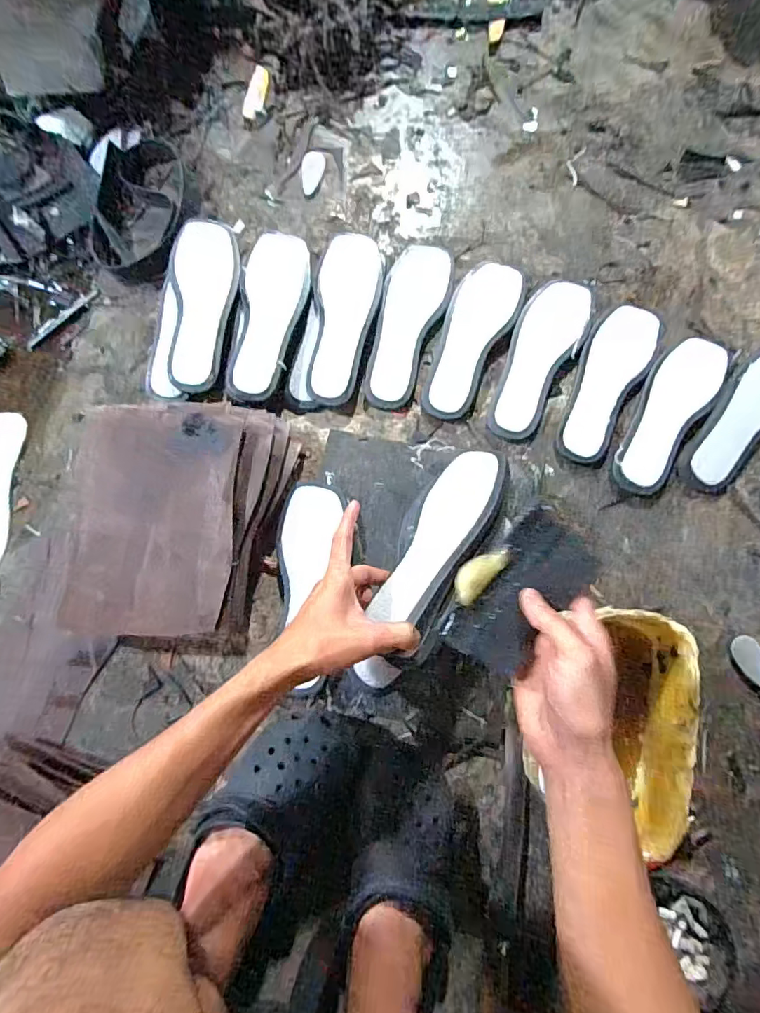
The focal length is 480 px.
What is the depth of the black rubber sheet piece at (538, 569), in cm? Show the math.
Opposite edges: (572, 529), (476, 662)
Actual size ≈ 12.7 cm
Size in pixels = √((572 − 476)² + (662 − 529)²) = 164 px
Depth = focal length × actual size ÷ size in pixels = 480 × 12.7 ÷ 164 = 37.2 cm
